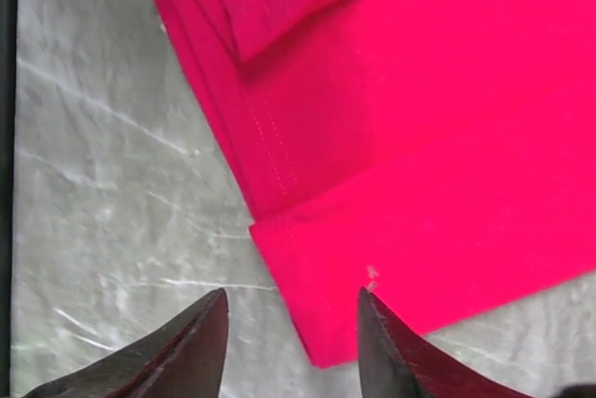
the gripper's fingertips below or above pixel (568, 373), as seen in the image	Above.
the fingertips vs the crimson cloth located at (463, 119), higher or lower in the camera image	Lower.
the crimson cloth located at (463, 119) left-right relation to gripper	Right.
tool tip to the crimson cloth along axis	85 millimetres.
